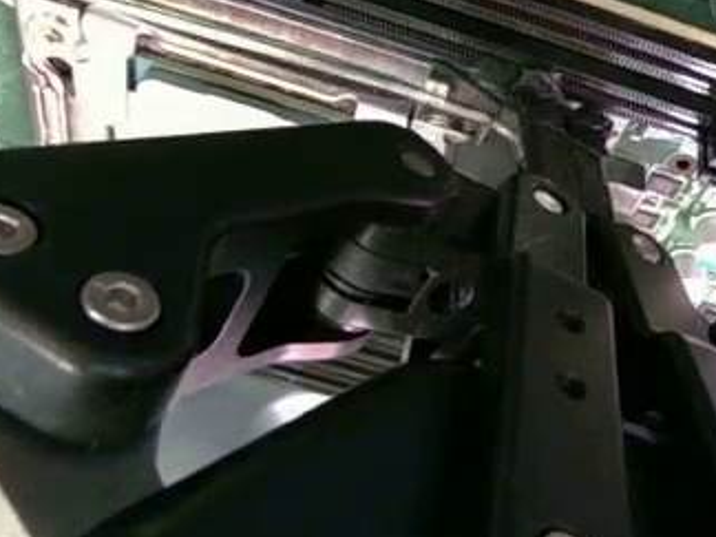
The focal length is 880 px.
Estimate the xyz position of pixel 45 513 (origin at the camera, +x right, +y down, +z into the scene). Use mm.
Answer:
(-23, 18, 71)

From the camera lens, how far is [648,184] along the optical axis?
15.9 centimetres

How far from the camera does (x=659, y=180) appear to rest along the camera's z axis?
15.7 centimetres

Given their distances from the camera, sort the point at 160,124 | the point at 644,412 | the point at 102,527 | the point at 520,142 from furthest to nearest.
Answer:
1. the point at 160,124
2. the point at 520,142
3. the point at 644,412
4. the point at 102,527

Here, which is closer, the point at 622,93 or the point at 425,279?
the point at 425,279

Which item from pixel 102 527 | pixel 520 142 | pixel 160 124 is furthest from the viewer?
pixel 160 124

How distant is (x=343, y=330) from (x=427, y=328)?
0.011 metres

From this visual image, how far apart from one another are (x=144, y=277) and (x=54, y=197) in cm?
1.2

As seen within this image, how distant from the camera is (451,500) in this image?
74 mm

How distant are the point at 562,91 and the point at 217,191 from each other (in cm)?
7.3

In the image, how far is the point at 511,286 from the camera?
93 mm

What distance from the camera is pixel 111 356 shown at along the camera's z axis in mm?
71

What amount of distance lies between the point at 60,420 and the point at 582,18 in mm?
95

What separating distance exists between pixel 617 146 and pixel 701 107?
0.77 inches

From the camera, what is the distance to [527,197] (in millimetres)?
117

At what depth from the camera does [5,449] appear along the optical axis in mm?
74

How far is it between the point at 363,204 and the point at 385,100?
0.057 metres

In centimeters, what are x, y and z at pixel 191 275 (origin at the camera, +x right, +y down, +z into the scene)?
(-1.5, 0.0, 8.1)

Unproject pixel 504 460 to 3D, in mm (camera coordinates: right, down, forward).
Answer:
(12, 15, 69)

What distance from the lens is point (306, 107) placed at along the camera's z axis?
15.7 cm

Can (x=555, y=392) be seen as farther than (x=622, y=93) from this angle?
No

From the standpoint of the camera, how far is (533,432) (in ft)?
0.239

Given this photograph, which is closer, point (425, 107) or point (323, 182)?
point (323, 182)
